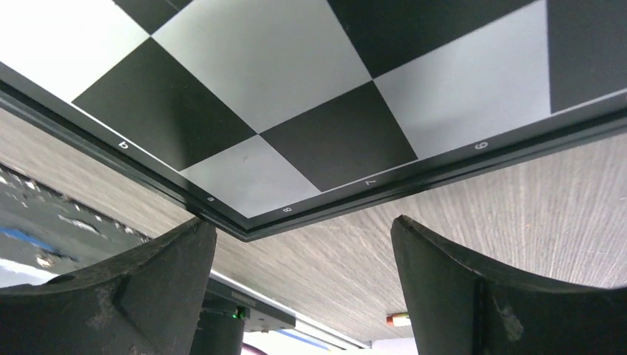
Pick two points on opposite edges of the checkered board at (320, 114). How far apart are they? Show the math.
True size ≈ 15.9 cm
Opposite edges: (59, 114), (598, 114)
Apparent size = 598 − 59 = 539 px
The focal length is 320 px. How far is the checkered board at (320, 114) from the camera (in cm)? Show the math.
Depth = focal length × true size / apparent size = 320 × 15.9 / 539 = 9.4 cm
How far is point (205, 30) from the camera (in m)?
0.073
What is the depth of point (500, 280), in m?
0.070
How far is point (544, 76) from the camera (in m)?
0.083
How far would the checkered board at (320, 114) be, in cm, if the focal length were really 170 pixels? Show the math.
Depth = focal length × true size / apparent size = 170 × 15.9 / 539 = 5.0 cm
